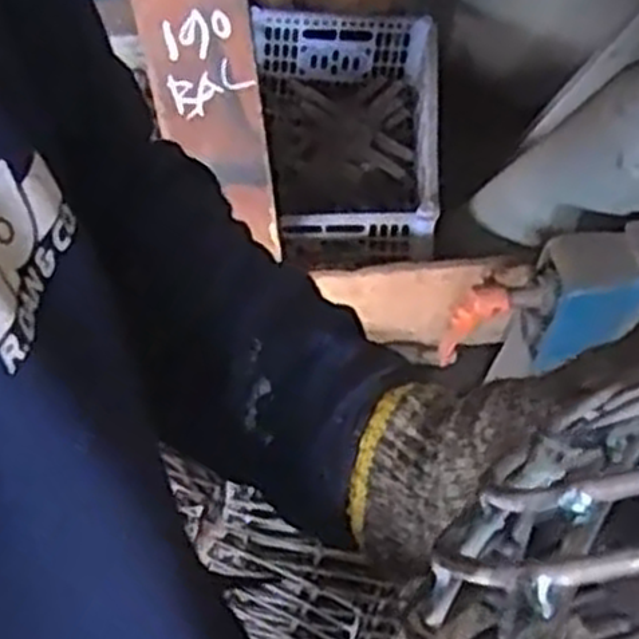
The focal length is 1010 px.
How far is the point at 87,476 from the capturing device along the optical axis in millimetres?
254

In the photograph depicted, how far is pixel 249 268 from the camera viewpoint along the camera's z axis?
401mm

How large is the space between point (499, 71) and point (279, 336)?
4.996ft

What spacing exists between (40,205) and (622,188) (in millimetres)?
992

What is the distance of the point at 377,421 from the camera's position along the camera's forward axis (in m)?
0.372

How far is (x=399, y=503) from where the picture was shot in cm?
36.1

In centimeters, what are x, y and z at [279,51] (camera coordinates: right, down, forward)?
(-6.7, -44.7, 165.8)

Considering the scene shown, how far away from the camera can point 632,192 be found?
1.147 m

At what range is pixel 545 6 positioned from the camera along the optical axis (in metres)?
1.618

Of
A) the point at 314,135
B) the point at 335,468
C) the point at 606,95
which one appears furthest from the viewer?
the point at 314,135

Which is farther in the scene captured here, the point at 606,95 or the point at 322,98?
the point at 322,98

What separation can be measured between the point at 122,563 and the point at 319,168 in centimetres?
137.1

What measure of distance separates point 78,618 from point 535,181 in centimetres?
109.7

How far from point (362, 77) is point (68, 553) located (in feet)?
4.953

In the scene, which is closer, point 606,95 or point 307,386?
point 307,386

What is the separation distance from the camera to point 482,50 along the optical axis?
1783 millimetres

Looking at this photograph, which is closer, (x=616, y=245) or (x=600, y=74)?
(x=616, y=245)

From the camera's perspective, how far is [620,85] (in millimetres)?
1088

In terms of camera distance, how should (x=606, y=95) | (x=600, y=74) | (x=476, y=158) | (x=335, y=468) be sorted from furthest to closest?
1. (x=476, y=158)
2. (x=600, y=74)
3. (x=606, y=95)
4. (x=335, y=468)

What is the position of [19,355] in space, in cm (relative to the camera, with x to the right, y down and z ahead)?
(-7.0, 0.8, 23.5)

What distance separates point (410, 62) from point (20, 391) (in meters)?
1.495

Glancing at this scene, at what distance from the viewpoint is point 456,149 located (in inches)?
79.04

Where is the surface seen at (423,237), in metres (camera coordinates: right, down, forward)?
(0.144, -0.113, 1.398)
